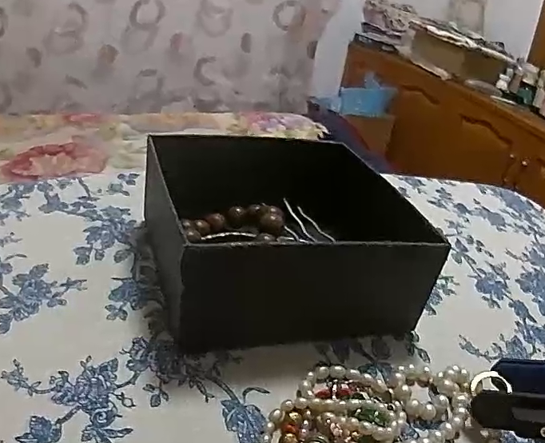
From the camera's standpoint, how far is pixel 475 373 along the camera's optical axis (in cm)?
23.3

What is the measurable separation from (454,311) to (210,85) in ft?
6.73

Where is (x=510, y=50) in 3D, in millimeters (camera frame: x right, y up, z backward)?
(1036, 831, -1946)

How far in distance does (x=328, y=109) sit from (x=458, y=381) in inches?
76.21

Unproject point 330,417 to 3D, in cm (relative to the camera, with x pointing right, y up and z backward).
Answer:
(2.3, -7.5, -17.9)

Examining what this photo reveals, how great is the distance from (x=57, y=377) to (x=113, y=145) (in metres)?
1.09

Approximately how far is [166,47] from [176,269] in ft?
6.65

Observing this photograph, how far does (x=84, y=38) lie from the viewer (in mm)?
1856

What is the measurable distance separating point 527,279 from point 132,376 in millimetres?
296

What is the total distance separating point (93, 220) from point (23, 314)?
0.320 feet

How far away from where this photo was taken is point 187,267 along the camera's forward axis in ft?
0.61

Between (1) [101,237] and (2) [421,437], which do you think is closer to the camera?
(2) [421,437]

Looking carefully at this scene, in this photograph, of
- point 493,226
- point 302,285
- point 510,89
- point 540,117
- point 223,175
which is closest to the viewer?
point 302,285

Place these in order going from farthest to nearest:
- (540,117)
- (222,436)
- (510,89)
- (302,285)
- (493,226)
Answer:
(510,89) > (540,117) > (493,226) > (302,285) > (222,436)

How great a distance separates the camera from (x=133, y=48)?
1962 mm

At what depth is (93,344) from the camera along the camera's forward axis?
205 mm

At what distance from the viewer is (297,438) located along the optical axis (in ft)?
0.57

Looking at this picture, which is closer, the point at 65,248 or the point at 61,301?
the point at 61,301

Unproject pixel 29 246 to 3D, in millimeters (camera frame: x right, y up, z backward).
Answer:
(-142, -8, -266)

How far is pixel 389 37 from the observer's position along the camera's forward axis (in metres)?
2.16

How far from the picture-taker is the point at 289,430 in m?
0.17

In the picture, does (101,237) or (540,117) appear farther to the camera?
(540,117)

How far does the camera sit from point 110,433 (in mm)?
165
